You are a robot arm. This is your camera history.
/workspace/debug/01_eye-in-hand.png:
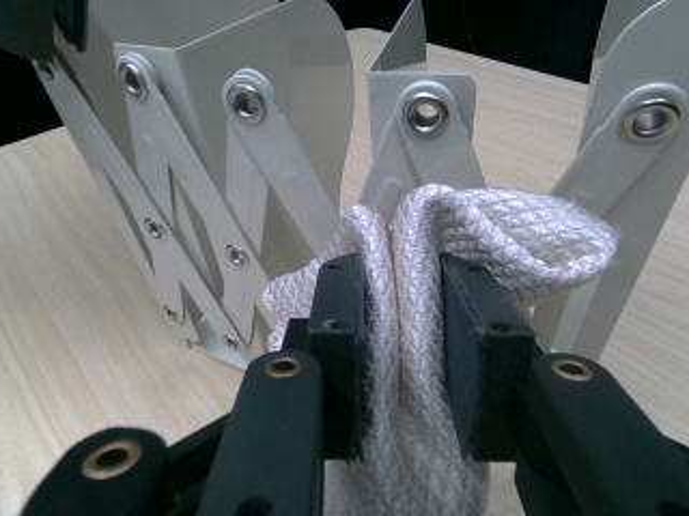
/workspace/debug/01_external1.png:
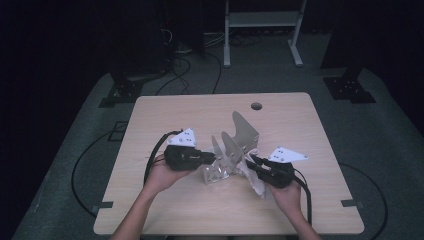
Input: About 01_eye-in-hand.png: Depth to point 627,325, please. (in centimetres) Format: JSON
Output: {"estimate_cm": 23.6}
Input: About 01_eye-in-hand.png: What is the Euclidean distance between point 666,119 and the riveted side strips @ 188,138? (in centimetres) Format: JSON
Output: {"estimate_cm": 12.6}
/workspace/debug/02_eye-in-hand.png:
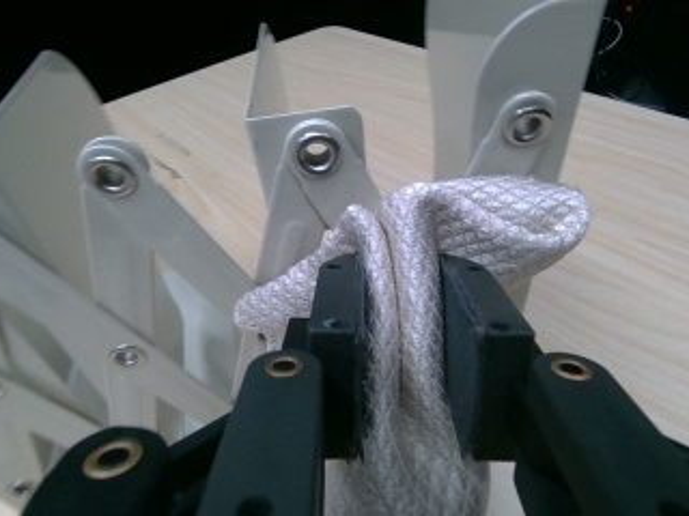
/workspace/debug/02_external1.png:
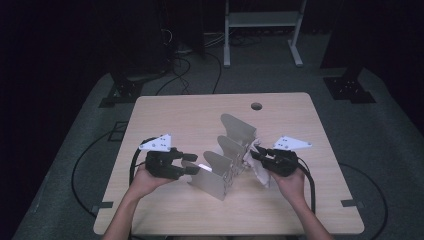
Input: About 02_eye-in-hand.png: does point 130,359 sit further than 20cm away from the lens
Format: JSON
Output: {"estimate": false}
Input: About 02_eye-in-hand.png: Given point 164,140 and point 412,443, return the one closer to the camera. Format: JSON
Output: {"estimate": "point 412,443"}
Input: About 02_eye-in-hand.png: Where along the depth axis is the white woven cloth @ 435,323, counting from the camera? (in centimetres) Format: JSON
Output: {"estimate_cm": 8.6}
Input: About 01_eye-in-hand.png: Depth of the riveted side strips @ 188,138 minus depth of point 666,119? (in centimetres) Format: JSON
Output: {"estimate_cm": 3.8}
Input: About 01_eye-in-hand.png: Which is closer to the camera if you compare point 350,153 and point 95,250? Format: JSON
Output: {"estimate": "point 95,250"}
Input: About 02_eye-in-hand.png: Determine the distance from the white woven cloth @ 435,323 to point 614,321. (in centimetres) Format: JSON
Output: {"estimate_cm": 19.7}
